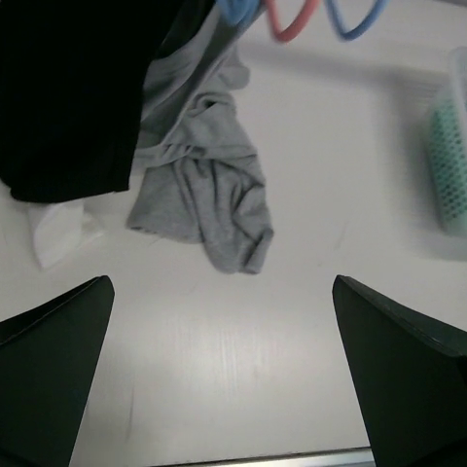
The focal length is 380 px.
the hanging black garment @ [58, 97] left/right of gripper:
left
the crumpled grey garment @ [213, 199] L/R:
left
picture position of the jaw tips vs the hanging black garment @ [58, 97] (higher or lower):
lower
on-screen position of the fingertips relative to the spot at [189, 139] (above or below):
below
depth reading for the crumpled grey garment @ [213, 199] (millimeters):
427
